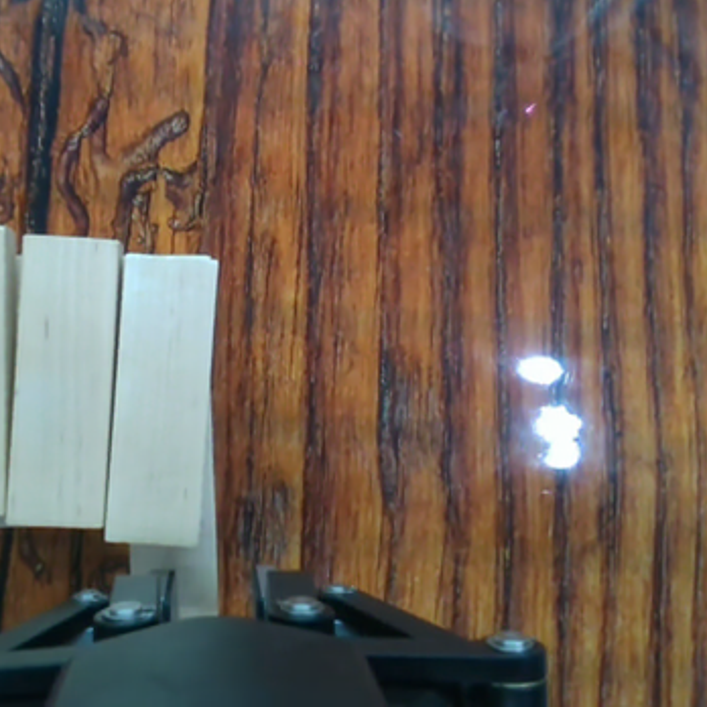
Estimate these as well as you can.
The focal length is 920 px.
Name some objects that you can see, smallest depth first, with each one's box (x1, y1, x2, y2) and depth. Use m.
light wooden block: [6, 236, 124, 528]; 0.236 m
light wooden block: [106, 256, 217, 547]; 0.237 m

